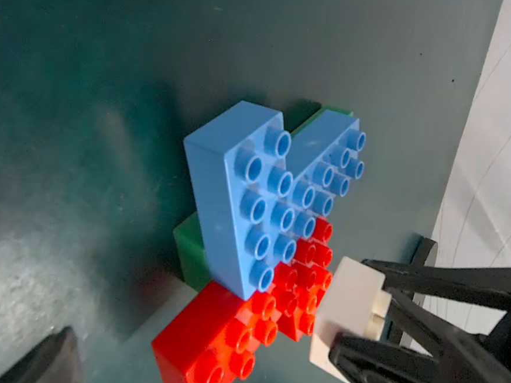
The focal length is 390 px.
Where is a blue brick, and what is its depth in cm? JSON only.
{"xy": [236, 151], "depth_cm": 12.6}
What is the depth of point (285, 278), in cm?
16.8
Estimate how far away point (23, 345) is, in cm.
12.2
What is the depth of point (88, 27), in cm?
11.3
